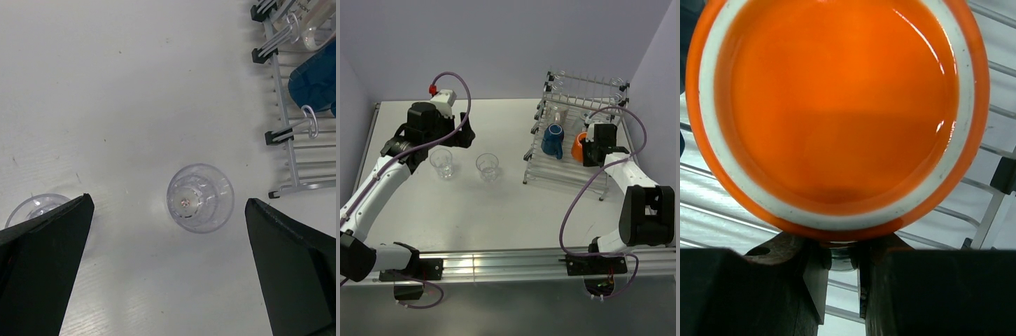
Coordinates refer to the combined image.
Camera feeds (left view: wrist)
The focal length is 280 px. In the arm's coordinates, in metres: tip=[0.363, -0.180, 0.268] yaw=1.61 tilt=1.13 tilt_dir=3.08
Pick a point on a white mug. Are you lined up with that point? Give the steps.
White mug: at (316, 19)
Where the gripper would land if lowered straight down: (136, 221)
Gap right in the image ≈ 0.245 m
Gap up in the image ≈ 0.299 m
Image right, in the arm's axes = (cos(yaw), sin(yaw)) = (cos(1.61), sin(1.61)) = (-0.039, 0.999)
Image up, in the arm's axes = (-sin(yaw), cos(yaw)) = (-0.999, -0.039)
Move = gap right × image right + gap up × image up = 0.245 × (-0.039, 0.999) + 0.299 × (-0.999, -0.039) = (-0.308, 0.233) m
New position = tip + move = (0.363, -0.180) + (-0.308, 0.233) = (0.055, 0.053) m
Length of the move = √((-0.308)² + 0.233²) = 0.386 m
Lined up (within 0.02 m)? 0.386 ≥ 0.02, so no
